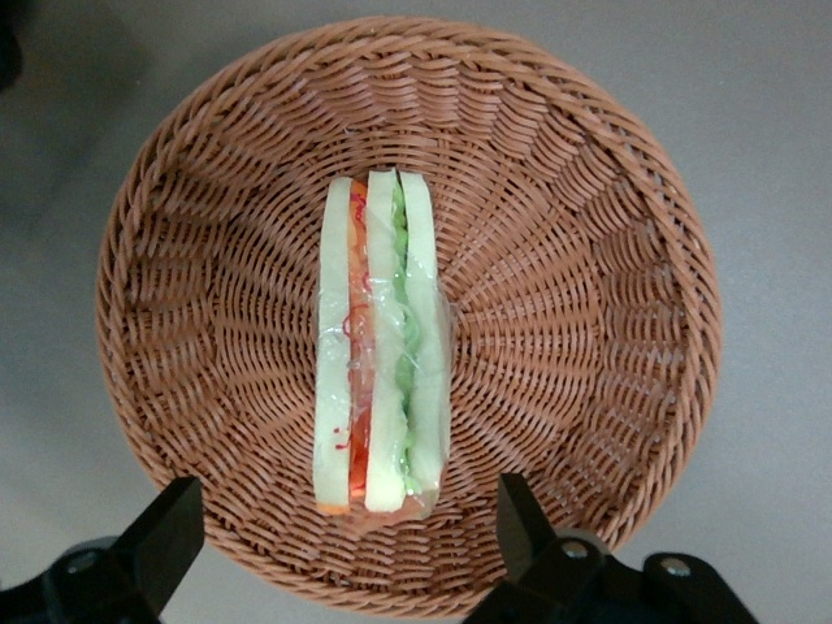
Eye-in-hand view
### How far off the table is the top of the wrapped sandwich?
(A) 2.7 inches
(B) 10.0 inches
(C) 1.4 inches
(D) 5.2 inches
(D) 5.2 inches

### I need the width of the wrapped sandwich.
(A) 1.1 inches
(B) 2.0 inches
(B) 2.0 inches

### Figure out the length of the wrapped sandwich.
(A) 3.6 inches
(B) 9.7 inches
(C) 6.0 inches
(C) 6.0 inches

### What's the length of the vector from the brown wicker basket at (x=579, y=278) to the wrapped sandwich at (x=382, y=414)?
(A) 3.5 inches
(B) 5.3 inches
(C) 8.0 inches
(B) 5.3 inches

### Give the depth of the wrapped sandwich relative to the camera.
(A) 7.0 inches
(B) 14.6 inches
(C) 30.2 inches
(A) 7.0 inches

